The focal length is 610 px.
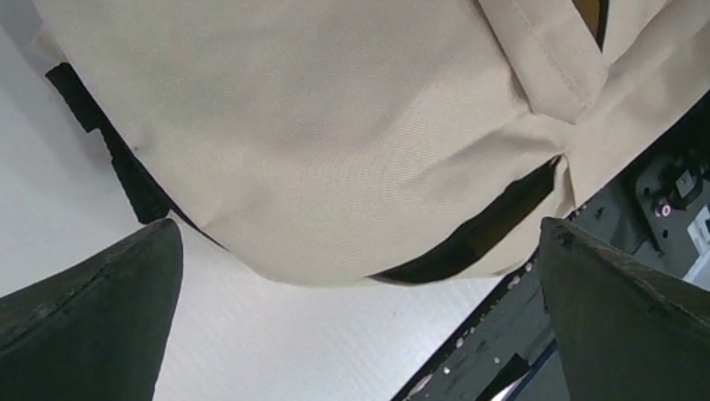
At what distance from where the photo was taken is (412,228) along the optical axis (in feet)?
0.894

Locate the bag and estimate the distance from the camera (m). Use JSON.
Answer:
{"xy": [300, 45], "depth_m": 0.232}

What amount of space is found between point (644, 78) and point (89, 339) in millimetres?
343

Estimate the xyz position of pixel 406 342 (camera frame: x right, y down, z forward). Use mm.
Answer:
(29, 80, 349)

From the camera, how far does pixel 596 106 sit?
0.332 meters

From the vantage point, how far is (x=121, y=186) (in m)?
0.264

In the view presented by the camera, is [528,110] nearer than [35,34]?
No

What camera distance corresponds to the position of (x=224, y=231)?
22.6 cm

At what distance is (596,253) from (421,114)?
0.150 meters

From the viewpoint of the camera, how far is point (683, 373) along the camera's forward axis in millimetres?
83

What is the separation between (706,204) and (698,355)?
452 mm

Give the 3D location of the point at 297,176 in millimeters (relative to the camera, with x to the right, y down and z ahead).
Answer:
(-22, -10, 235)

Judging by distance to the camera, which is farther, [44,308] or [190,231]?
[190,231]

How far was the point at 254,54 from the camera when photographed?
0.223 m

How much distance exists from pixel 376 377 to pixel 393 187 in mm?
133

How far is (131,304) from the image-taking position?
4.66 inches

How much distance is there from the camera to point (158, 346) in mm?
134

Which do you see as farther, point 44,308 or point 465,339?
point 465,339
